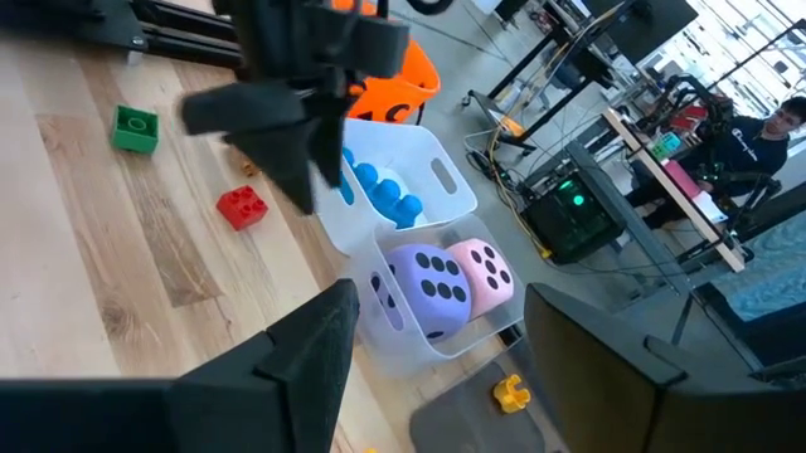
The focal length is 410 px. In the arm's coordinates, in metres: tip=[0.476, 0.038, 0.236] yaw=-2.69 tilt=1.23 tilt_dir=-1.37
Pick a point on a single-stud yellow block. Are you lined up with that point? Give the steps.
Single-stud yellow block: at (513, 398)
Going straight down, the gripper lands: below the image
Error right in the image ~ 0.299 m
Error up in the image ~ 0.129 m
Image right, in the arm's axes = (cos(yaw), sin(yaw)) = (cos(-2.69), sin(-2.69)) = (-0.900, -0.436)
Image up, in the arm's axes = (-sin(yaw), cos(yaw)) = (0.436, -0.900)
Move = error right * image right + error up * image up = 0.299 * (-0.900, -0.436) + 0.129 * (0.436, -0.900) = (-0.213, -0.246) m
Goal = tip + move = (0.476, 0.038) + (-0.213, -0.246) = (0.263, -0.208) m
Length of the move = sqrt((-0.213)**2 + (-0.246)**2) = 0.325 m
Lined up (within 0.02 m)? 0.325 >= 0.02, so no
